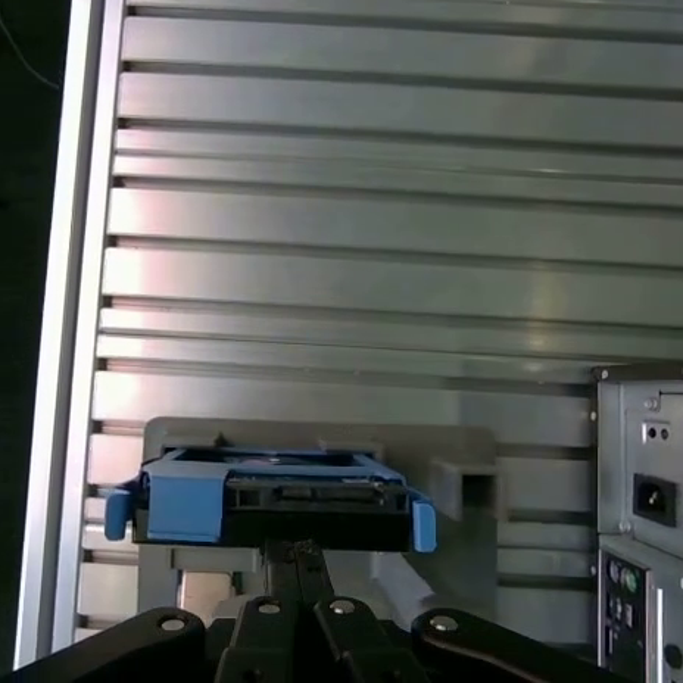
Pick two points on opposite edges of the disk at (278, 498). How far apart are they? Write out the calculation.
True size ≈ 11.3 cm
Edges: (106, 494), (431, 502)
Size in the image = √((431 − 106)² + (502 − 494)²) = 325 px
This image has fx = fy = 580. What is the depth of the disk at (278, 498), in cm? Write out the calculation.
Depth = focal length × true size ÷ size in the image = 580 × 11.3 ÷ 325 = 20.2 cm
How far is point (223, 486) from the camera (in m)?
0.206
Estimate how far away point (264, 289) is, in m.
0.372
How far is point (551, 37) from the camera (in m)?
0.384
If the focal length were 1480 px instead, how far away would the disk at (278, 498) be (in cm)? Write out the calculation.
Depth = focal length × true size ÷ size in the image = 1480 × 11.3 ÷ 325 = 51.5 cm
